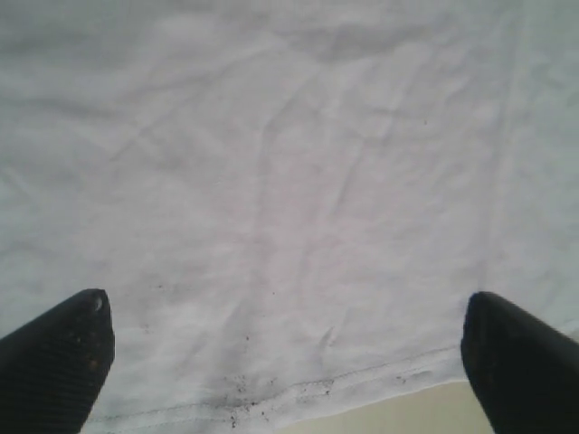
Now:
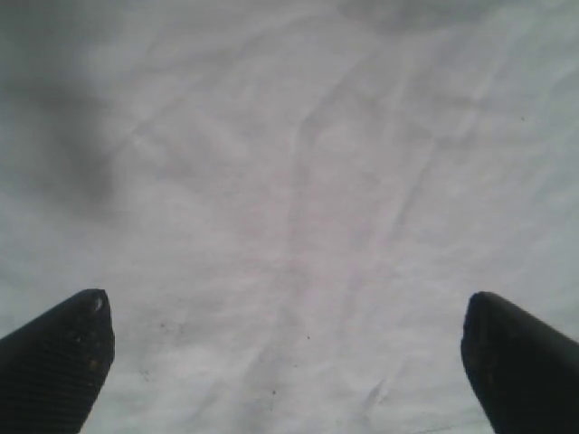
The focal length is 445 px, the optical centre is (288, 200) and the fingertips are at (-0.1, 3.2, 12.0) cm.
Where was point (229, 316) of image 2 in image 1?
[212, 278]
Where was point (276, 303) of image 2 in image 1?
[248, 266]
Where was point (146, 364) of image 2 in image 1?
[146, 319]
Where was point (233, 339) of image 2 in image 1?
[215, 296]
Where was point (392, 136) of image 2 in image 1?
[331, 136]
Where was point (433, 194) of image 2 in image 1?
[364, 180]
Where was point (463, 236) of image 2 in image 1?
[387, 211]
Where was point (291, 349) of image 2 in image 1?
[260, 303]
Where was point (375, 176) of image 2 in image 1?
[320, 167]
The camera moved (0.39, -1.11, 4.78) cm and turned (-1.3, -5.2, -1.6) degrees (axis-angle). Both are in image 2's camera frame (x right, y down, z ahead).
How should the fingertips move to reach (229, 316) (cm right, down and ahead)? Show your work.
Same point in image 1: (212, 278)
Lens distortion: small
Without the rotation = (212, 278) rotated by (1.3, 5.2, 1.6) degrees = (251, 265)
Parallax in y = 265 - 316 = -51 px
Pixels from centre = 265 - 200 = 65 px
Depth = (focal length * move down - pixels from centre * move ahead) / parallax = (445 * (-1.11) - 65 * 4.78) / (-51) = (-493.95 - 310.7) / (-51) = -804.65 / (-51) = 15.8 cm
Right of the camera = (x - centre x) * depth / focal length = (229 - 288) * 15.8 / 445 = -2.1 cm
Down from the camera = (y - centre y) * depth / focal length = (316 - 200) * 15.8 / 445 = 4.1 cm
Offset = (right, down, depth) - fingertips = (-2.1, 4.1, 15.8) - (-0.1, 3.2, 12.0) = (-2.0, 0.9, 3.8) cm
If I closed now, would that point be between the fingertips? no
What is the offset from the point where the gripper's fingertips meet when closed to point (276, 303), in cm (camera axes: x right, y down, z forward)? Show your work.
Same point in image 1: (248, 266)
Lens distortion: small
Without the rotation = (248, 266) rotated by (1.3, 5.2, 1.6) degrees = (287, 255)
Parallax in y = 255 - 303 = -48 px
Pixels from centre = 255 - 200 = 55 px
Depth = (focal length * move down - pixels from centre * move ahead) / parallax = (445 * (-1.11) - 55 * 4.78) / (-48) = (-493.95 - 262.9) / (-48) = -756.85 / (-48) = 15.8 cm
Right of the camera = (x - centre x) * depth / focal length = (276 - 288) * 15.8 / 445 = -0.4 cm
Down from the camera = (y - centre y) * depth / focal length = (303 - 200) * 15.8 / 445 = 3.7 cm
Offset = (right, down, depth) - fingertips = (-0.4, 3.7, 15.8) - (-0.1, 3.2, 12.0) = (-0.3, 0.5, 3.8) cm
If I closed now, would that point be between the fingertips? no
